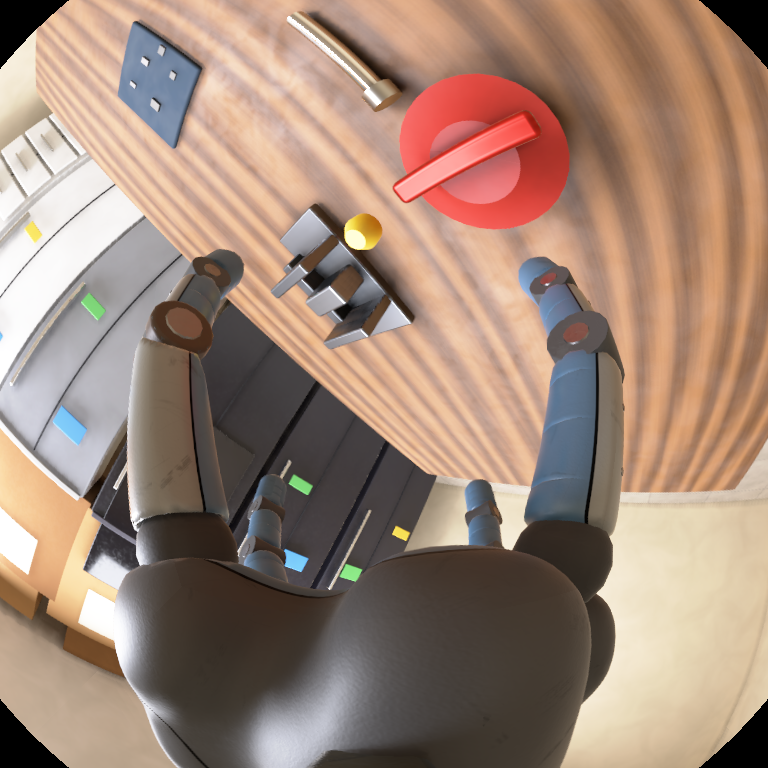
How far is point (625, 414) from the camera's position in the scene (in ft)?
1.011

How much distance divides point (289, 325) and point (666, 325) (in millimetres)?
545

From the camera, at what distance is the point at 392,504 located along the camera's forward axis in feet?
8.580

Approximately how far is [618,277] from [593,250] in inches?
1.38

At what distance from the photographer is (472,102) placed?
0.106 meters

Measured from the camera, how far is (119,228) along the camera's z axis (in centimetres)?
121.9

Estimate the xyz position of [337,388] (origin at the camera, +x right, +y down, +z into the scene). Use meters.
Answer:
(-0.101, 0.010, 0.643)

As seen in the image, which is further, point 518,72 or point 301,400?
point 301,400

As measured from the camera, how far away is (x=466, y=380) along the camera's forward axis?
1.370 feet

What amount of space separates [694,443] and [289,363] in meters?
2.141

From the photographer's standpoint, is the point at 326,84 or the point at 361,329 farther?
the point at 361,329

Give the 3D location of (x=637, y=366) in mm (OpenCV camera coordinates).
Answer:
(279, -19, 246)

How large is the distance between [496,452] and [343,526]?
84.03 inches

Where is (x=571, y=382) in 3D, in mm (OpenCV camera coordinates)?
(48, 0, 66)

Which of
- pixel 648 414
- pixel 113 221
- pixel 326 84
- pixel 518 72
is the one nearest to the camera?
pixel 518 72

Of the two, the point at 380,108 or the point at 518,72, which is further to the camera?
the point at 380,108

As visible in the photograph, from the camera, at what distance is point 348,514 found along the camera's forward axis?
7.822ft

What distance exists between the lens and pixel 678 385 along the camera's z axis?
0.226m

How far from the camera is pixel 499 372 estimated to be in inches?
14.60

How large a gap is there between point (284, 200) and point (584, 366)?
0.340 m

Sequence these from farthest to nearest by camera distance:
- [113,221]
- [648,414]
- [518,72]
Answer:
[113,221]
[648,414]
[518,72]

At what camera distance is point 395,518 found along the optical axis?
262.5 centimetres

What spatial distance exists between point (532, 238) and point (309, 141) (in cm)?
22.1
